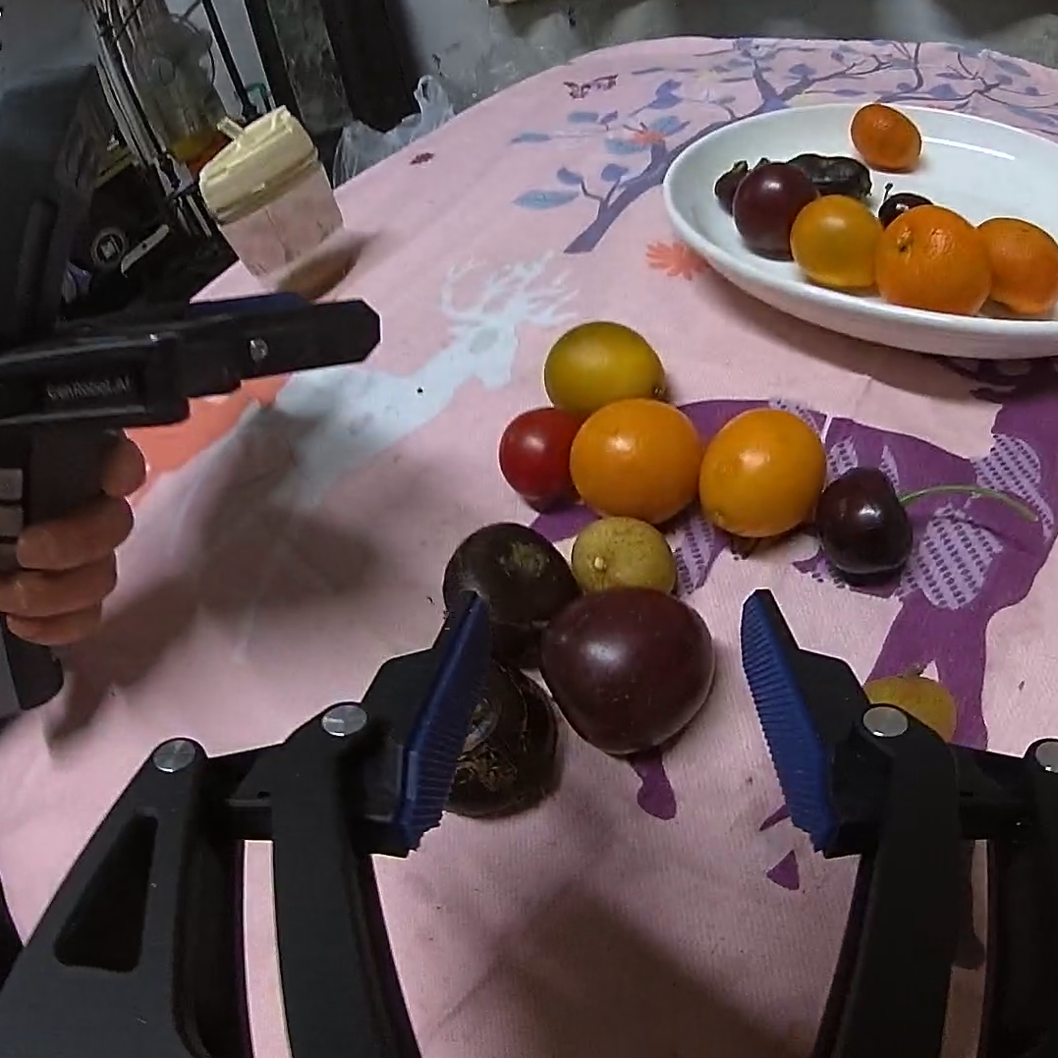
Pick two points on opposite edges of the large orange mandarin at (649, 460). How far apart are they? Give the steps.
Physical size ~ 3.6 cm
Edges: (572, 448), (699, 469)
Size in the image = sqrt((699 - 572)**2 + (469 - 448)**2) = 129 px
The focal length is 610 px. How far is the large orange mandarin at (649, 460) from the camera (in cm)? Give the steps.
Depth = focal length * physical size / size in the image = 610 * 3.6 / 129 = 17.0 cm
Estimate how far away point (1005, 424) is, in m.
0.175
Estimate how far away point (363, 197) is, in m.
0.462
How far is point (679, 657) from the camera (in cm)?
12.2
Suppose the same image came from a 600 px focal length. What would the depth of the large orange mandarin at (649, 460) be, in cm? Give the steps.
Depth = focal length * physical size / size in the image = 600 * 3.6 / 129 = 16.7 cm
